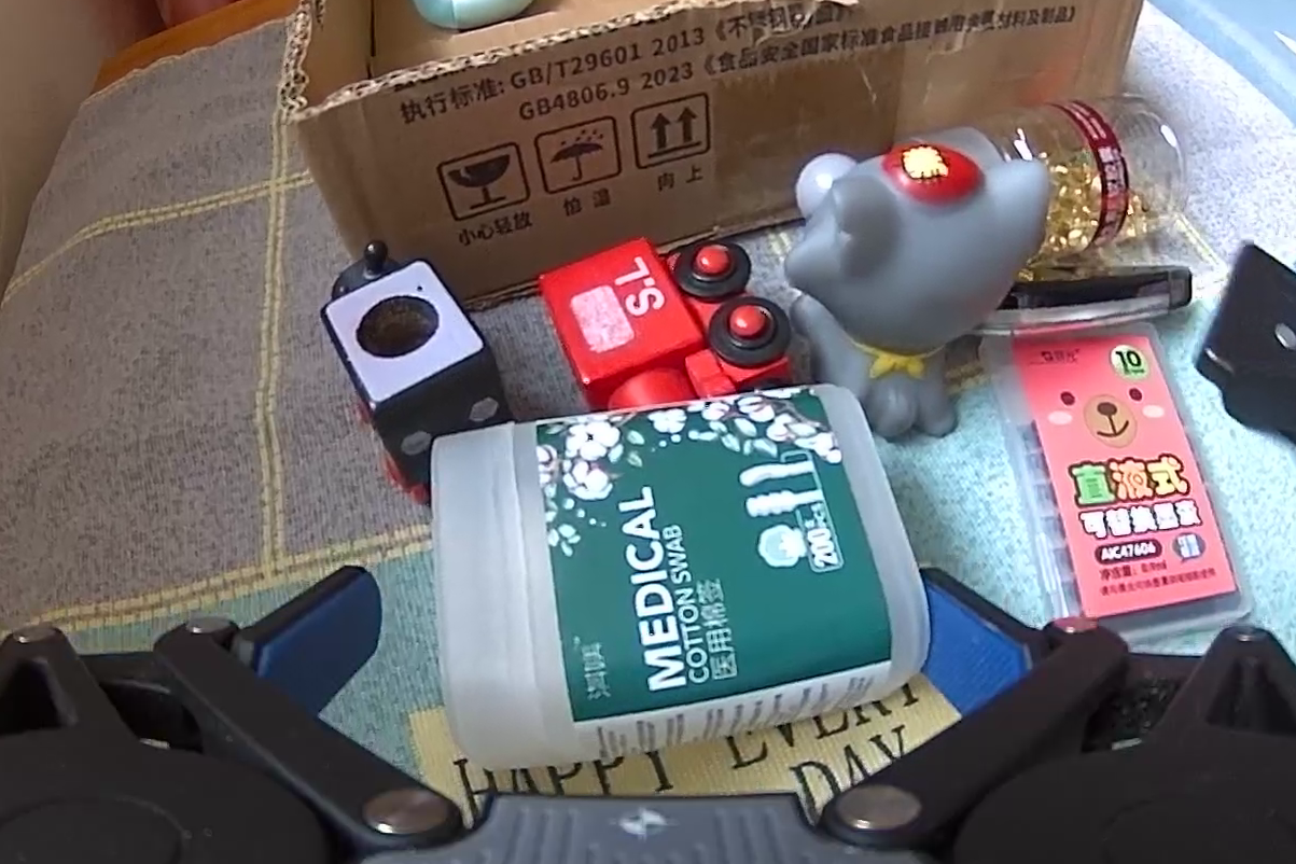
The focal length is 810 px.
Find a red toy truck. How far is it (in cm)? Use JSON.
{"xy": [648, 329], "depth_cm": 18.2}
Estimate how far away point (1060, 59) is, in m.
0.208
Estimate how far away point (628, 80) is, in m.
0.179
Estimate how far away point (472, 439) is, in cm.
15.0
